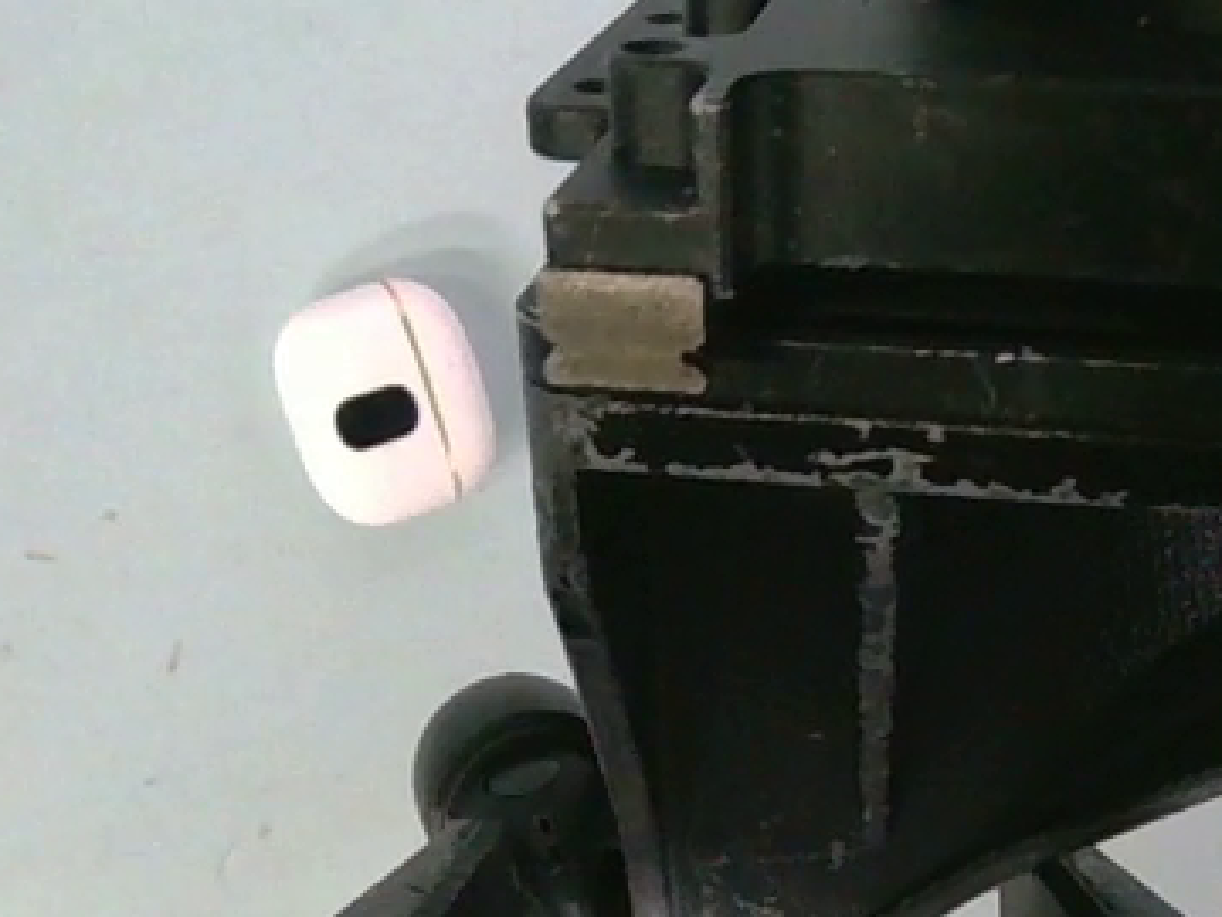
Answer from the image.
1. What's the earbud's width?
approx. 4.3 cm
2. Find the depth of the earbud.
approx. 32.9 cm
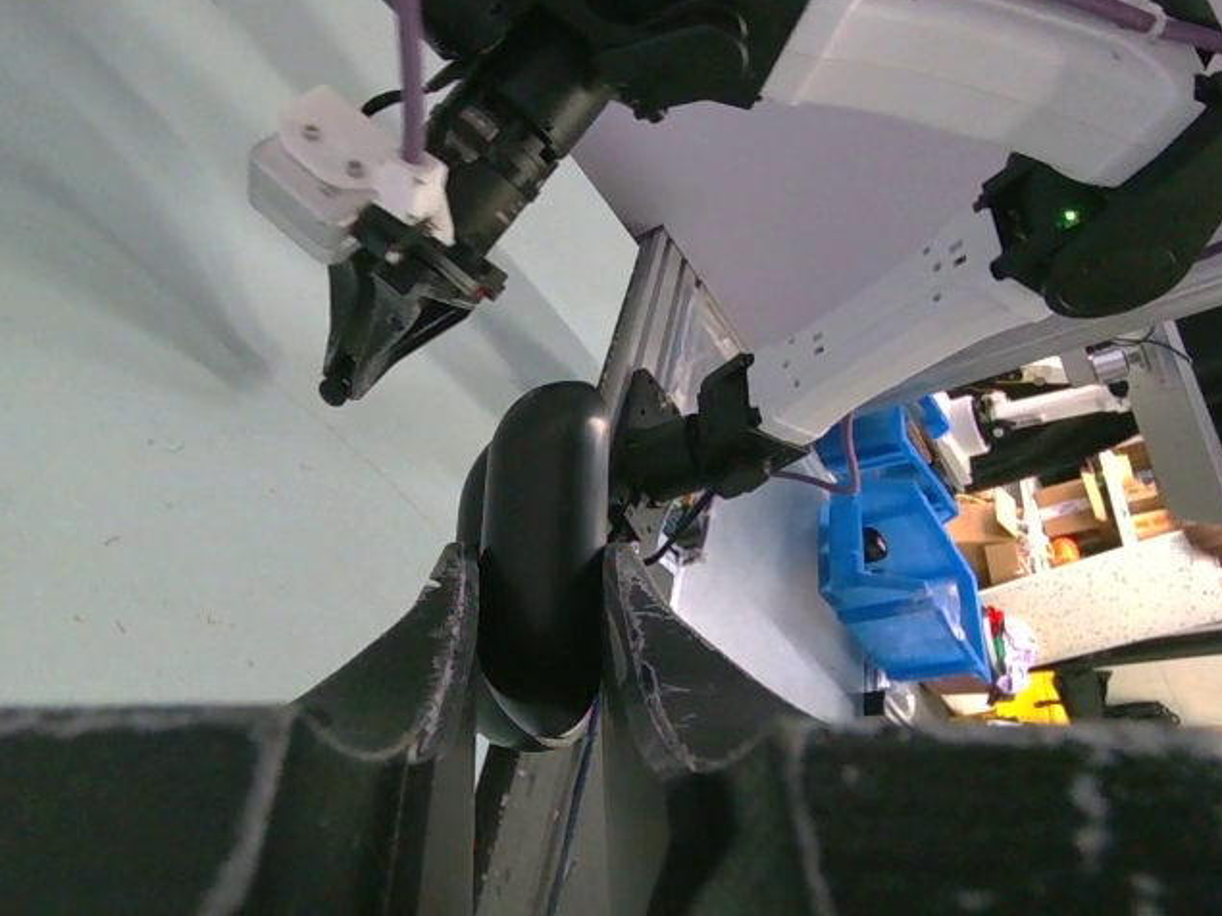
3. Find the depth of the blue bin at pixel (903, 599).
approx. 89.2 cm
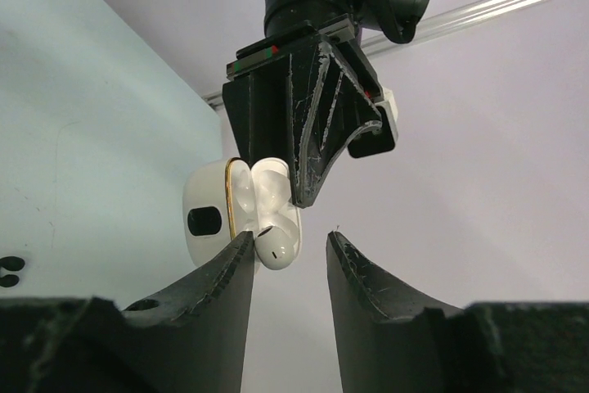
4. Find the depth of the white charging case.
approx. 14.7 cm
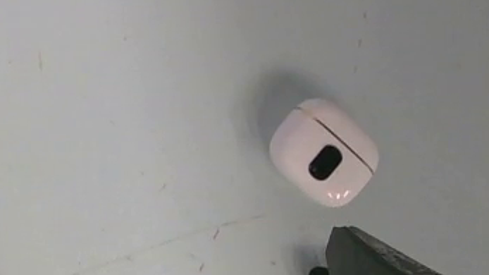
5. Find the depth of the white charging case.
approx. 30.3 cm
